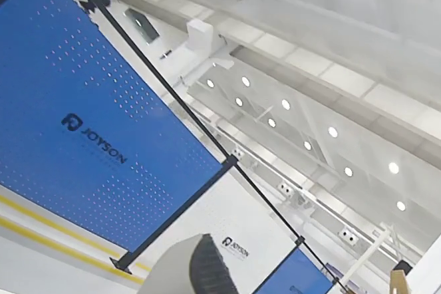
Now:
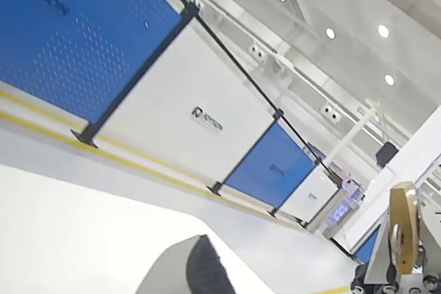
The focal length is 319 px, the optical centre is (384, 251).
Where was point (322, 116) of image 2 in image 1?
[341, 239]
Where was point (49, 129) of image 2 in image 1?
[90, 257]
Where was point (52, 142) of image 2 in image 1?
[90, 269]
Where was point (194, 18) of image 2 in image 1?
[233, 166]
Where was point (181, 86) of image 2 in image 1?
[216, 220]
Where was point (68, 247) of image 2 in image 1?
out of view
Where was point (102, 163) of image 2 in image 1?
[133, 287]
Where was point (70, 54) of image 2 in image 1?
[121, 194]
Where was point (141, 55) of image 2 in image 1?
[184, 195]
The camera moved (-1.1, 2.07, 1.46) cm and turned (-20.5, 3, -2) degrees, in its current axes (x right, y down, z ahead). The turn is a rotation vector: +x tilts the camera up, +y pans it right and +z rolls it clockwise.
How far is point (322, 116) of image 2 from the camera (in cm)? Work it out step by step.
In image 1: (341, 239)
Lens distortion: small
Without the rotation = (341, 239) rotated by (20.5, -3, 2) degrees = (322, 115)
Disparity in y = 115 − 116 = -1 px, too small to triangulate
Depth ≈ 681.3 cm
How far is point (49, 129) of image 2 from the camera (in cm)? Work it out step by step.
In image 1: (90, 257)
Lens distortion: too large to triangulate
Depth ≈ 170.4 cm
